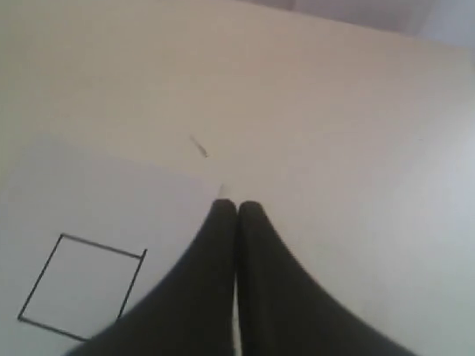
Query: Before I do anything, I need to know how wide the drawn square is. (Unit: cm)
Result: 8.7 cm.
